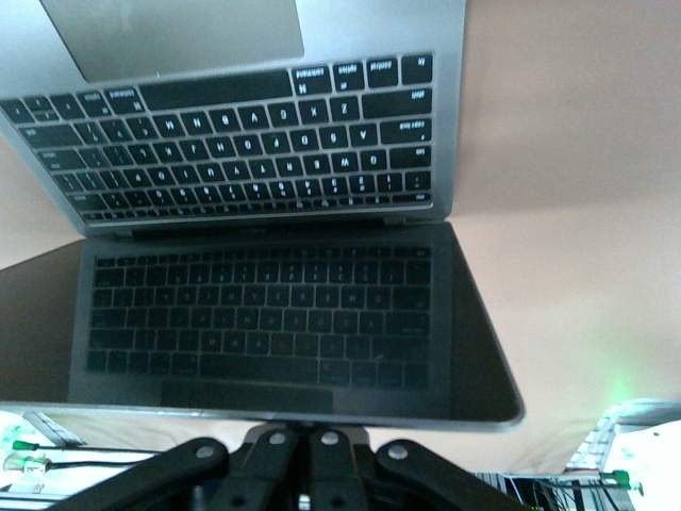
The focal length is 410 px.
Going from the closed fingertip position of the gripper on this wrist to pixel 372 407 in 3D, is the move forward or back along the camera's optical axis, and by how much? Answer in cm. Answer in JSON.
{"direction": "forward", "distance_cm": 4.1}

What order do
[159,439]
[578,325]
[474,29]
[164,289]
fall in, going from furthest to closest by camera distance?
[159,439] → [578,325] → [164,289] → [474,29]

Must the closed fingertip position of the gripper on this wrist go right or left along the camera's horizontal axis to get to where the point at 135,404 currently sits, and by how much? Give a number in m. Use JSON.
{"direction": "left", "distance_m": 0.100}

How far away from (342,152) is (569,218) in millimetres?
173

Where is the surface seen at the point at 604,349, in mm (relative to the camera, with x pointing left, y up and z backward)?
(-261, -92, -407)

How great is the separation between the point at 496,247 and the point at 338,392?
0.590ft

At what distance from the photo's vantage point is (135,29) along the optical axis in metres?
0.219

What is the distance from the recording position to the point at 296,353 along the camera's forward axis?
9.51 inches

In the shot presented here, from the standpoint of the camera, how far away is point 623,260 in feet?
1.056

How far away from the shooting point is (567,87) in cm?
23.3

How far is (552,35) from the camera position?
0.215 metres

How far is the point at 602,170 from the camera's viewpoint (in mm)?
268

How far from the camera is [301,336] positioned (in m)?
0.250

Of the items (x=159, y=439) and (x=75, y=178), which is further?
(x=159, y=439)

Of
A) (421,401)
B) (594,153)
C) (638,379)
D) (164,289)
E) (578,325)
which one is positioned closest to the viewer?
(421,401)

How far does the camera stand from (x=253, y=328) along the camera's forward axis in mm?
259

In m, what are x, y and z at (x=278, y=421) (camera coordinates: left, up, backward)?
(0.026, -0.065, -0.163)

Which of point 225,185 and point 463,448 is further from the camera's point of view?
point 463,448

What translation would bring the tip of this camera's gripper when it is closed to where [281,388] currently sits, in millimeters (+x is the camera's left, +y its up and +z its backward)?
(23, -12, -63)

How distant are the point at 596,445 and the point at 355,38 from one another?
61.7 centimetres

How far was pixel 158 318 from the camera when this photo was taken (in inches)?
10.52

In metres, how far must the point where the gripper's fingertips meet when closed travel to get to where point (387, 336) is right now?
0.082

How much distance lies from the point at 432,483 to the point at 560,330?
348 mm

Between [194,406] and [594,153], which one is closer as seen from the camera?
[194,406]

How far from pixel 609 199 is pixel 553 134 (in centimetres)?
7.2

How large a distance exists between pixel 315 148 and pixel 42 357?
200 millimetres

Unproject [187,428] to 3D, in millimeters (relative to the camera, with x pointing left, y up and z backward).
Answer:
(246, -271, -647)
